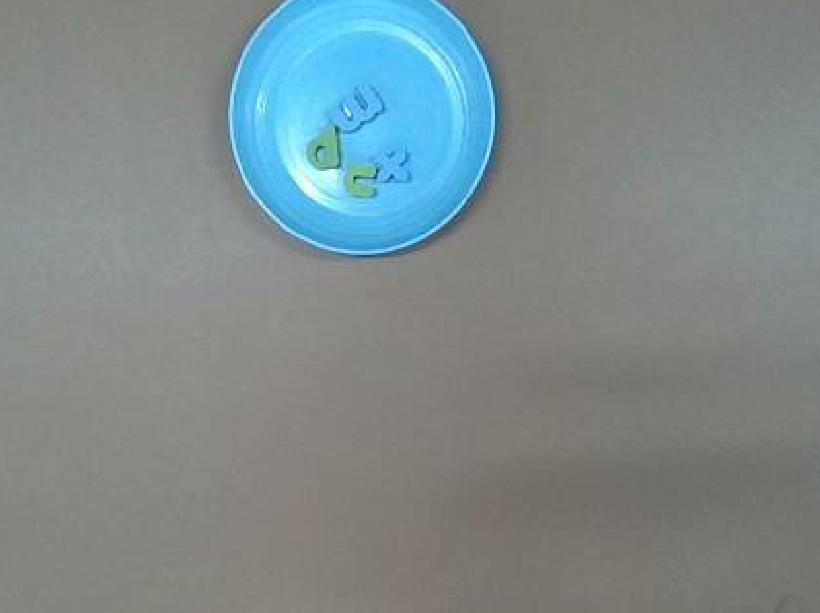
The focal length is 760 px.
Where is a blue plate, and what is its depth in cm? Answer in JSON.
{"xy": [363, 94], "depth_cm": 57.7}
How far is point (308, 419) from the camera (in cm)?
62.9
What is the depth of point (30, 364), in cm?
62.3
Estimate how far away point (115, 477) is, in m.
0.64
